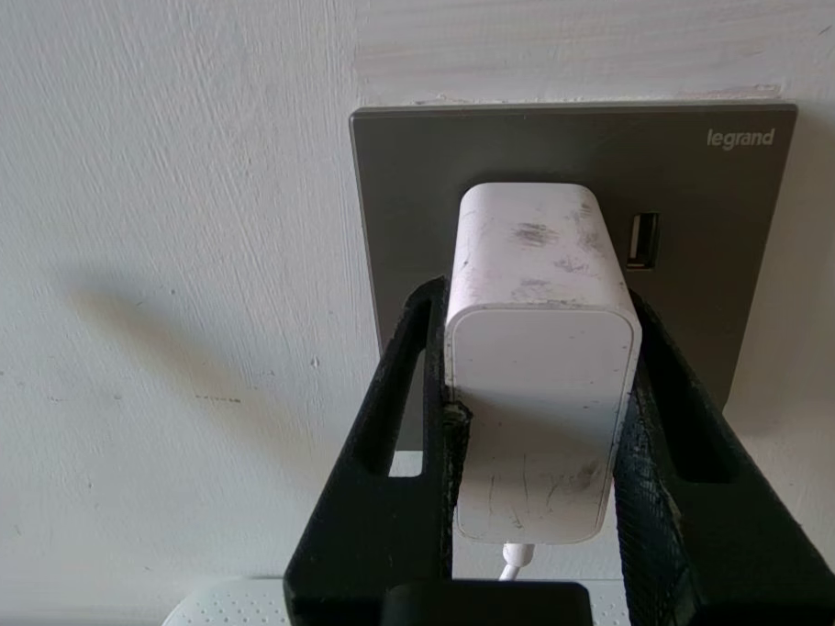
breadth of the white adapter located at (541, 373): 2.7 centimeters
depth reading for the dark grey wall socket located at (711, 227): 11.5 centimeters
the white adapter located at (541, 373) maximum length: 6.6 centimeters
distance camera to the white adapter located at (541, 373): 8.6 centimeters
